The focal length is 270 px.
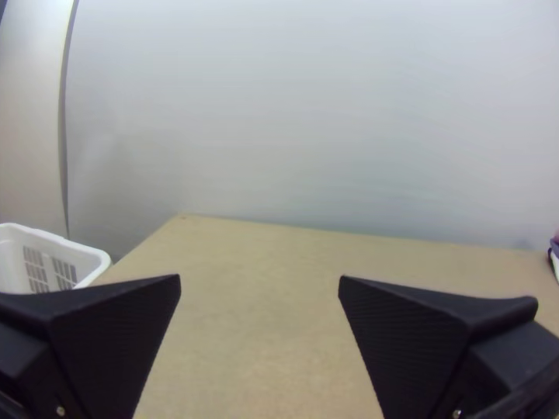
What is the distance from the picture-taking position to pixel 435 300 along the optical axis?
0.059 meters

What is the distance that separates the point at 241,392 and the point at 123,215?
577mm

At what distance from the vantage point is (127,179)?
56.6 cm

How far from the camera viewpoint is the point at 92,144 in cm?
53.9

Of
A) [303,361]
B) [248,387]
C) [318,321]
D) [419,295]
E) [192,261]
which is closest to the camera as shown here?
[419,295]

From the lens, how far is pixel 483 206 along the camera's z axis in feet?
1.893

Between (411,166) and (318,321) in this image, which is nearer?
(318,321)

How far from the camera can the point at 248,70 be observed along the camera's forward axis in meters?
0.489

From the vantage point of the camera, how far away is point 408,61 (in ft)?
1.553

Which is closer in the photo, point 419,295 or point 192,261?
point 419,295

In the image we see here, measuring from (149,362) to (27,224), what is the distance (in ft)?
3.402

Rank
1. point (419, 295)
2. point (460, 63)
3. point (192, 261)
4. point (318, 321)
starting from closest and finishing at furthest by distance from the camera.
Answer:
point (419, 295) → point (318, 321) → point (192, 261) → point (460, 63)

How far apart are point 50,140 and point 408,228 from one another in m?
1.001

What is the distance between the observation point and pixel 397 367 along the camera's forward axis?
0.065 m

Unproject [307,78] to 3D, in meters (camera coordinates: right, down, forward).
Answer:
(0.059, -0.264, 0.495)

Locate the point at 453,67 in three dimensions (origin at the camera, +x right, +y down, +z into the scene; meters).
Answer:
(0.417, -0.334, 0.468)

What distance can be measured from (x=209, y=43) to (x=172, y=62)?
89 millimetres

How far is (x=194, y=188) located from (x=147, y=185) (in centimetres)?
11.8

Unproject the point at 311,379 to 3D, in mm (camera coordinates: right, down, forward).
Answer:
(28, 136, 183)

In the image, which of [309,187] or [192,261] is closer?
[192,261]

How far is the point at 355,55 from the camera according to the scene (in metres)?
0.475

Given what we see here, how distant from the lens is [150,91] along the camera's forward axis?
0.499 m

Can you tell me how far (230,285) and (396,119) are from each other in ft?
1.562
